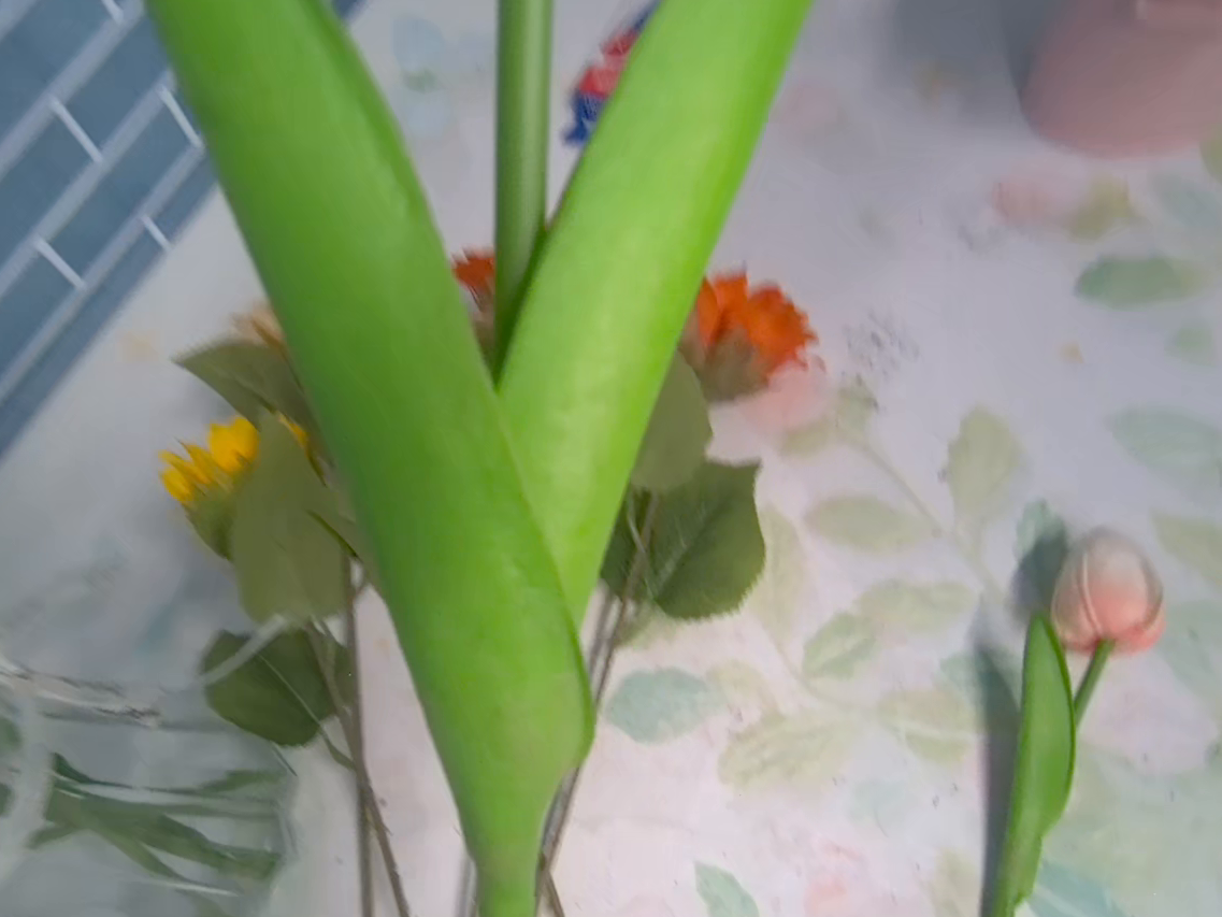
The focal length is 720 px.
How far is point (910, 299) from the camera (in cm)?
35.4
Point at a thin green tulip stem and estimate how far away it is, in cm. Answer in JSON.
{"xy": [1097, 663], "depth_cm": 28.2}
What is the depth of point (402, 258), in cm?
6.5
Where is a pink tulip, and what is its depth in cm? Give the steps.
Pixel: (1111, 596)
Edges: (1107, 641), (1110, 530)
Apparent span = √((1110 − 1107)² + (641 − 530)²) = 111 px
Physical span ≈ 4.1 cm
Depth = focal length × physical span / apparent span = 720 × 4.1 / 111 = 26.6 cm
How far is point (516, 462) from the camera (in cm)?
7.2
